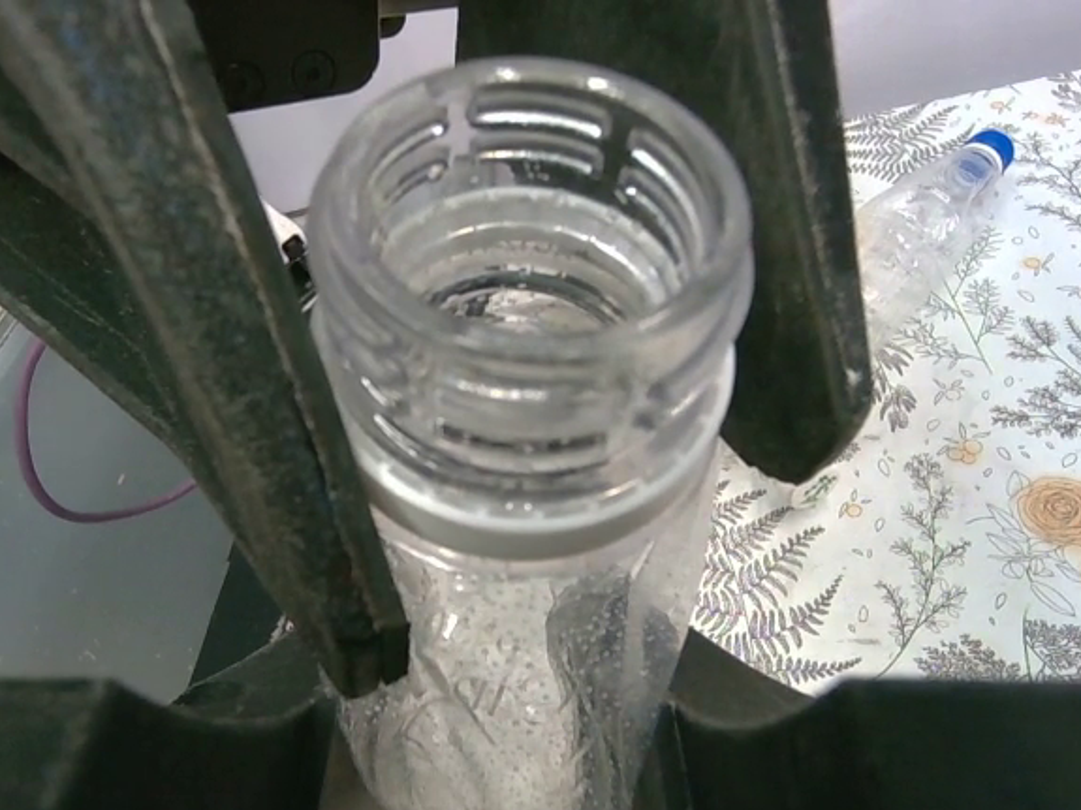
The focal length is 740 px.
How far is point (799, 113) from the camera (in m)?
0.06
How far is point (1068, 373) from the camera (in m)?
0.40
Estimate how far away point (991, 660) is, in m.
0.32
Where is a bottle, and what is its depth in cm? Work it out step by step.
Location: (914, 230)
Edge pixels: (880, 193), (958, 258)
Apparent size = sqrt((958 - 880)^2 + (258 - 193)^2) = 102 px
Physical size: about 6.3 cm
Depth = focal length * physical size / apparent size = 740 * 6.3 / 102 = 45.7 cm
